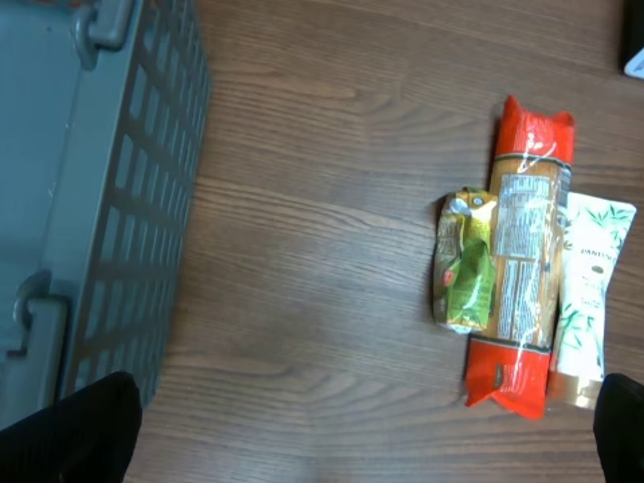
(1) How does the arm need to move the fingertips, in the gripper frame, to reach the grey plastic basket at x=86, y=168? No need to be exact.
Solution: left: 5 in, up: 1 in and forward: 4 in
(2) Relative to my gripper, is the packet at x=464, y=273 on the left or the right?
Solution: right
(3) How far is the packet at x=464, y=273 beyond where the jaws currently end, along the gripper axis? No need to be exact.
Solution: ~11 in
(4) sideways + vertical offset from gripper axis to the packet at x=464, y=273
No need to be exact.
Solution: right: 4 in and down: 5 in
